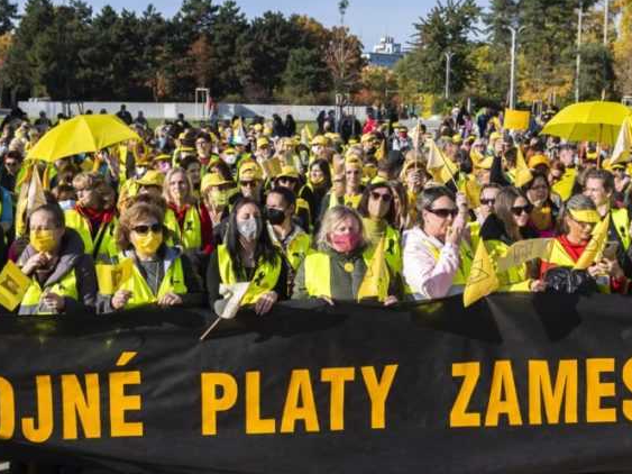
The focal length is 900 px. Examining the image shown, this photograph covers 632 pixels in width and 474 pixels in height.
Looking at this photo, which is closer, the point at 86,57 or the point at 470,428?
the point at 470,428

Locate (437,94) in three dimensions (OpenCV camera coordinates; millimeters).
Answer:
(6709, -7850, 49559)

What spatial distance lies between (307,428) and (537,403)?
49.0 inches

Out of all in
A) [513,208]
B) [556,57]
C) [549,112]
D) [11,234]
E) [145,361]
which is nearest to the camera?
[145,361]

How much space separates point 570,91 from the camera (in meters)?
53.6

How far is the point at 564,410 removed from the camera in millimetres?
4817

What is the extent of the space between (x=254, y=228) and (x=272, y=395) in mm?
1053

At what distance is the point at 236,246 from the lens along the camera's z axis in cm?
529

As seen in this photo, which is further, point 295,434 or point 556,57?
point 556,57

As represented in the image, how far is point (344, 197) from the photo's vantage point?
8.61 meters

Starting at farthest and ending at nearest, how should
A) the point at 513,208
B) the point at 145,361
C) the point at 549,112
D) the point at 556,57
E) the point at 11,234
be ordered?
the point at 556,57 > the point at 549,112 > the point at 11,234 > the point at 513,208 > the point at 145,361

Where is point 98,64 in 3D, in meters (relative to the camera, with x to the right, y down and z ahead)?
(-16.00, -12.69, 67.26)

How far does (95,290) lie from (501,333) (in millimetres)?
2201

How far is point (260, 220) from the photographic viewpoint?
535cm

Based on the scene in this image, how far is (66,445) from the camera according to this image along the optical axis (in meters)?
4.68

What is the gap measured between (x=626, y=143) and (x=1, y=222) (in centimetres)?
615

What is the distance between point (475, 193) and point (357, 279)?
3.87 m

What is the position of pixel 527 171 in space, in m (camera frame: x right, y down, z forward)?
(2.12, -0.66, 8.96)

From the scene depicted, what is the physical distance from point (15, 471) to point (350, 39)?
75.7m

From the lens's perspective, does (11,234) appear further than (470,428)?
Yes

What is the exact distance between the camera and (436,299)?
479 centimetres

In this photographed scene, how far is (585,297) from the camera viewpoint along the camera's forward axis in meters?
4.82

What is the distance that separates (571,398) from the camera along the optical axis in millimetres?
4812
